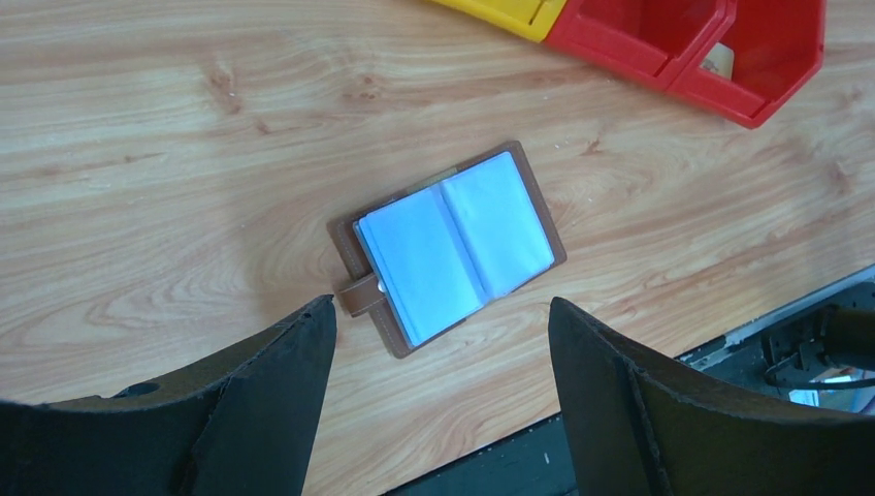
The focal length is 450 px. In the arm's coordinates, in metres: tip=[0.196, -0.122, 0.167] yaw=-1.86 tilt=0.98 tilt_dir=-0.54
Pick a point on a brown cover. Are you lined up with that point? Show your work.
Brown cover: at (362, 299)
Spot straight below the gripper: (359, 288)
Error right in the image ~ 0.002 m
Error up in the image ~ -0.007 m
Image right, in the arm's axes = (cos(yaw), sin(yaw)) = (cos(-1.86), sin(-1.86)) = (-0.285, -0.958)
Image up, in the arm's axes = (-sin(yaw), cos(yaw)) = (0.958, -0.285)
Move = error right * image right + error up * image up = 0.002 * (-0.285, -0.958) + (-0.007) * (0.958, -0.285) = (-0.007, 0.000) m
New position = tip + move = (0.196, -0.122) + (-0.007, 0.000) = (0.189, -0.122) m
Length of the move = sqrt((-0.007)**2 + 0.000**2) = 0.007 m
Lined up (within 0.02 m)? 0.007 < 0.02, so yes
